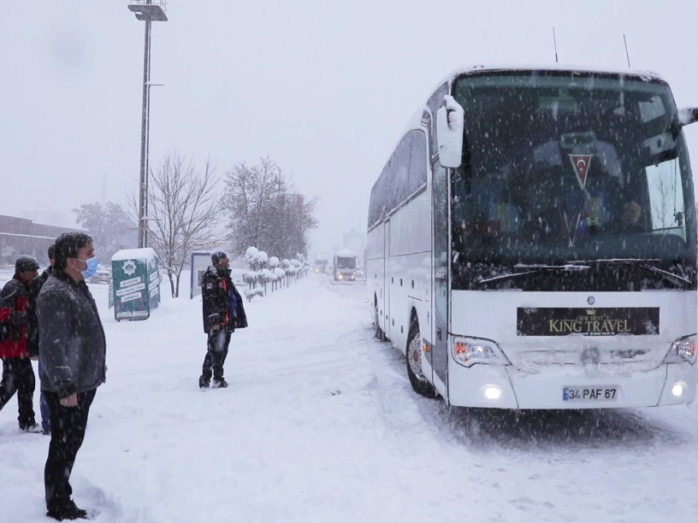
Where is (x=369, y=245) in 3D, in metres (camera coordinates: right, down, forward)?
(0.51, -0.39, 14.63)

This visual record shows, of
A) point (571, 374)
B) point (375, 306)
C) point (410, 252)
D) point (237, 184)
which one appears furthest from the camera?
point (237, 184)

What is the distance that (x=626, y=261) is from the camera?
213 inches

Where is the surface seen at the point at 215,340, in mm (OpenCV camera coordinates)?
(-1827, 1080, 8083)

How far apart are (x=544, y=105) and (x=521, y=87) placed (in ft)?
0.94

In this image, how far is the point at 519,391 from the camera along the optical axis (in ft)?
17.5

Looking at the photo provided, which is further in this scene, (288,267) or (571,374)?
(288,267)

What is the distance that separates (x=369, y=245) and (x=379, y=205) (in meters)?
2.05

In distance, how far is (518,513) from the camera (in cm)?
421

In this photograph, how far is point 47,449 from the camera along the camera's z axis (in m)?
5.58

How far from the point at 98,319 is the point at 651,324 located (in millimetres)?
4720

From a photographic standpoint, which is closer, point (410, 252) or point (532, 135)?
point (532, 135)

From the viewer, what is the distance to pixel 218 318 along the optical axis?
7971 mm

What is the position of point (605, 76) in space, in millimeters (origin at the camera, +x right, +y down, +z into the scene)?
(2503, -1810, 5831)

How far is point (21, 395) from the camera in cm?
615

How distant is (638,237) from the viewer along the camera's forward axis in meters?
5.48

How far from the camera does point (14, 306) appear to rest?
585cm

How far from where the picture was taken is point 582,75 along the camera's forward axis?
5820mm

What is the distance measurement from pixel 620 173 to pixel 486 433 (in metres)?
2.94

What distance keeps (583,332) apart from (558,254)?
2.42ft

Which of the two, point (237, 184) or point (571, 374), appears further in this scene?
point (237, 184)

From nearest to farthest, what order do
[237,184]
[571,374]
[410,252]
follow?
1. [571,374]
2. [410,252]
3. [237,184]

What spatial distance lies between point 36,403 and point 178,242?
70.4ft
